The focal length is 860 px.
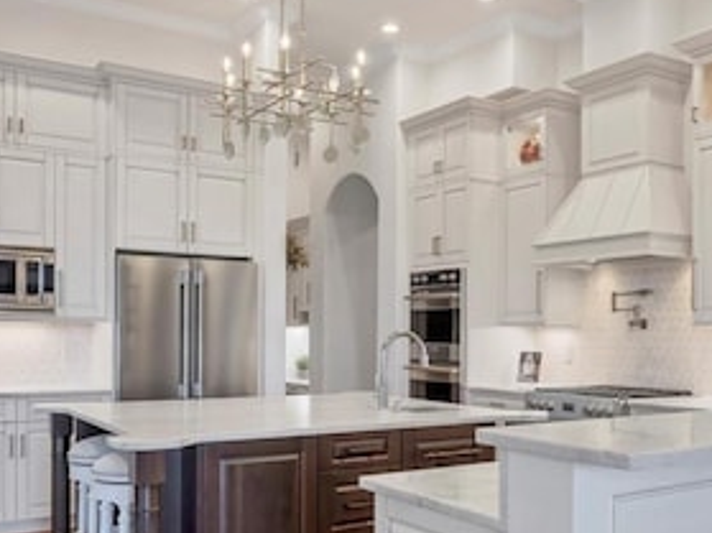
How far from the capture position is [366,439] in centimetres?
376

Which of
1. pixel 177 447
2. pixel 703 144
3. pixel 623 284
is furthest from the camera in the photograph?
pixel 623 284

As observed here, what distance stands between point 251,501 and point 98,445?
2.66ft

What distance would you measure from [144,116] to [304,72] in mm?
2677

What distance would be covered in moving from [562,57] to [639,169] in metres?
1.74

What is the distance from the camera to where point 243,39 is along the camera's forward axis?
715 centimetres

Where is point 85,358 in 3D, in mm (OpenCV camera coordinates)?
(-1903, 675, 6757)

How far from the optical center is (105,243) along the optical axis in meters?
6.48

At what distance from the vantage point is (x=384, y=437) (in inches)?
149

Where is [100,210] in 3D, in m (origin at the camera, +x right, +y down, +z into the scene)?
(-1.73, -0.39, 6.53)

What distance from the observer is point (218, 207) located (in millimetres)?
6750

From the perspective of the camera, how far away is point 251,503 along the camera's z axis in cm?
350

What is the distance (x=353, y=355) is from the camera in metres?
8.47

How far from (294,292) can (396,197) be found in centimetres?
289

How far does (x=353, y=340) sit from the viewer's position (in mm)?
8431

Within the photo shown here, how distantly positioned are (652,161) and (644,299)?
982mm

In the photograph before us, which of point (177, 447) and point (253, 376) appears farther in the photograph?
point (253, 376)

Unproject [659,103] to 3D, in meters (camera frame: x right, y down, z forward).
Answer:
(1.87, -1.01, 5.03)

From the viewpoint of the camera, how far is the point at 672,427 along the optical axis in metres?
1.90

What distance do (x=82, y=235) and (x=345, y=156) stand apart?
2504mm

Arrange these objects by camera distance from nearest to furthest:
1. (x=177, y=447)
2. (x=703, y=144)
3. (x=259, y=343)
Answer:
(x=177, y=447)
(x=703, y=144)
(x=259, y=343)

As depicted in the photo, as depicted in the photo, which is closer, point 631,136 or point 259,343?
point 631,136

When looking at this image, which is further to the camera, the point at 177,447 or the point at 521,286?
the point at 521,286
